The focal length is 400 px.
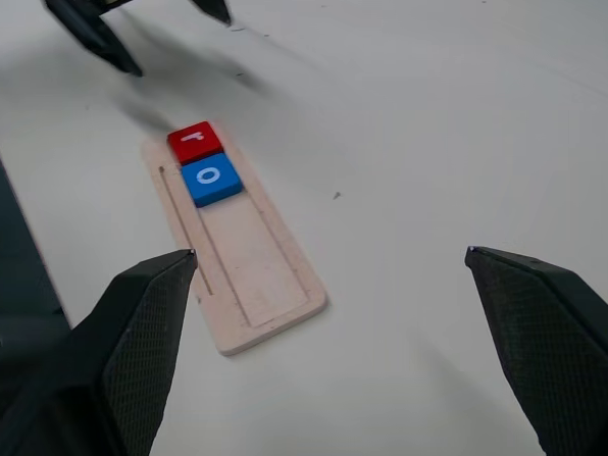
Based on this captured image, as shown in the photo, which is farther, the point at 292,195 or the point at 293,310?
the point at 292,195

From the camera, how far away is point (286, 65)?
33.8cm

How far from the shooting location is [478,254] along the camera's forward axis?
10.0cm

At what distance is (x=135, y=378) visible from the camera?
64 millimetres

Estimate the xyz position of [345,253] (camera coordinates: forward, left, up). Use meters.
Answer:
(0.225, -0.023, -0.014)

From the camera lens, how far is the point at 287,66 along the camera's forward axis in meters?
0.337

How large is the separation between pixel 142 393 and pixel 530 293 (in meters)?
0.073

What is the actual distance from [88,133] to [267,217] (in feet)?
0.528

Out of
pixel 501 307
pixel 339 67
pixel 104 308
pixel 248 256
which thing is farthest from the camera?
pixel 339 67

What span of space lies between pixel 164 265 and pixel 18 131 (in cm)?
29.1

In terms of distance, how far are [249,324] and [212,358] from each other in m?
0.023

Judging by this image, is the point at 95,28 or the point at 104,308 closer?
the point at 104,308

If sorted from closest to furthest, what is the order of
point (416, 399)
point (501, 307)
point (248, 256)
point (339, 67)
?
point (501, 307)
point (416, 399)
point (248, 256)
point (339, 67)

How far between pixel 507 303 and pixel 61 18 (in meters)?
0.273

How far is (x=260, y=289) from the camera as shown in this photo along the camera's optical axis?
205mm

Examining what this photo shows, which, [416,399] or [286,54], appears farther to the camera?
[286,54]

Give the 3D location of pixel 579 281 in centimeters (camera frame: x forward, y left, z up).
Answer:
(7.5, -5.0, -1.0)

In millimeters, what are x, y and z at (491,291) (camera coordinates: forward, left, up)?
(94, -43, -15)

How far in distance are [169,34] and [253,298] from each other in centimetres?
28.4

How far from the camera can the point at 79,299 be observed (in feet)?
0.686

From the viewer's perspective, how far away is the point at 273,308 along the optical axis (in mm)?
199

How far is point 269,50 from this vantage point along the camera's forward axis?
350mm

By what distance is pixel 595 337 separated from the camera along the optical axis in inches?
2.46
